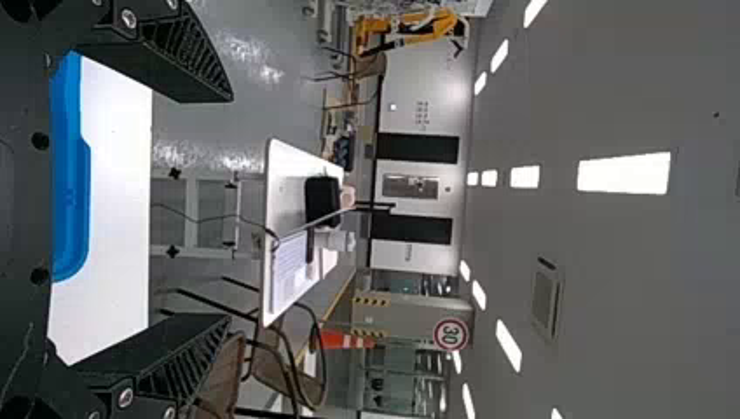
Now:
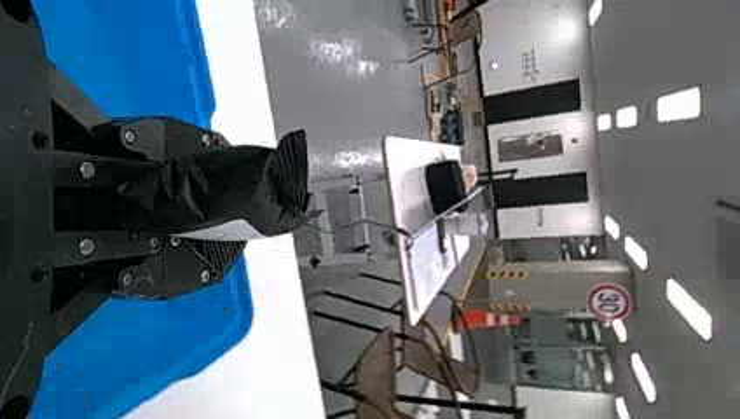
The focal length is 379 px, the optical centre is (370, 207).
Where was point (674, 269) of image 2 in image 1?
[503, 311]
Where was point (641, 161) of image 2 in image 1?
[494, 217]
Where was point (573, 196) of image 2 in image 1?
[439, 238]
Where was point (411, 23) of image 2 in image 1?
[322, 45]
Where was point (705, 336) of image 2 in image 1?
[517, 369]
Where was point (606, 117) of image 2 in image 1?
[474, 175]
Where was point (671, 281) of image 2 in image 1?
[499, 322]
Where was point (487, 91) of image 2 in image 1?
[382, 128]
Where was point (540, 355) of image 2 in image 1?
[387, 382]
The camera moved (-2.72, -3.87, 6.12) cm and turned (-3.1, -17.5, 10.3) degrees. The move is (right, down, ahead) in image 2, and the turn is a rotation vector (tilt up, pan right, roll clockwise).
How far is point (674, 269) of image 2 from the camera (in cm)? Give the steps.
Match in image 1: (503, 311)
Lens distortion: small
With the camera's turn undone = (503, 311) rotated by (3.1, 17.5, -10.3) degrees = (669, 265)
Shift in x = 669 - 674 = -5 px, too small to triangulate
Estimated depth ≈ 461.3 cm
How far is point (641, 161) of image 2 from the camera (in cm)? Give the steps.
Match in image 1: (494, 217)
Lens distortion: small
With the camera's turn undone = (494, 217) rotated by (3.1, 17.5, -10.3) degrees = (639, 159)
Shift in x = 639 - 641 = -2 px, too small to triangulate
Estimated depth ≈ 538.9 cm
